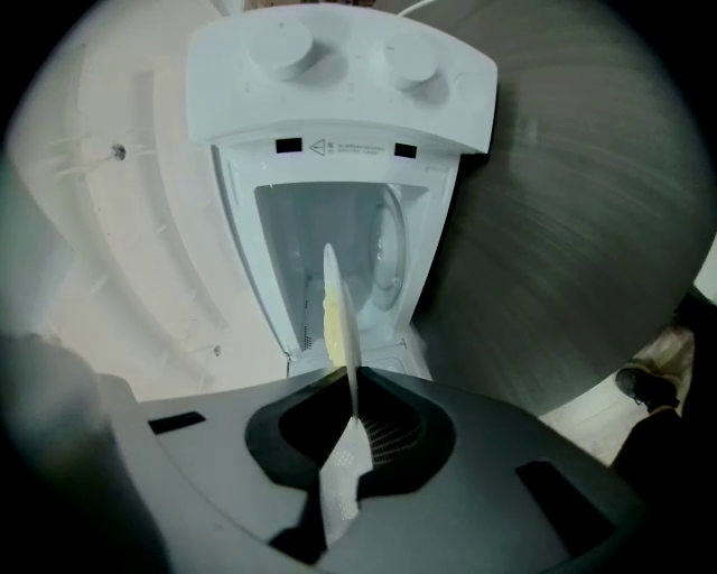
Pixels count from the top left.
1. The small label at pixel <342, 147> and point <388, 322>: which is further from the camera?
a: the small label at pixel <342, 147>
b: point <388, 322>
b
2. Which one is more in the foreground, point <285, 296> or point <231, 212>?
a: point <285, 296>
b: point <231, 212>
b
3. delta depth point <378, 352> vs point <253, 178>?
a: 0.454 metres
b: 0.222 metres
b
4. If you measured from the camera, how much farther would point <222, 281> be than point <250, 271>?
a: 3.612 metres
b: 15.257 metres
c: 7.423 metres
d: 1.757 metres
a
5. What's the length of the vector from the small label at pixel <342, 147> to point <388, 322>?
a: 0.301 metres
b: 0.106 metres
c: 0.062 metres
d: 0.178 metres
a
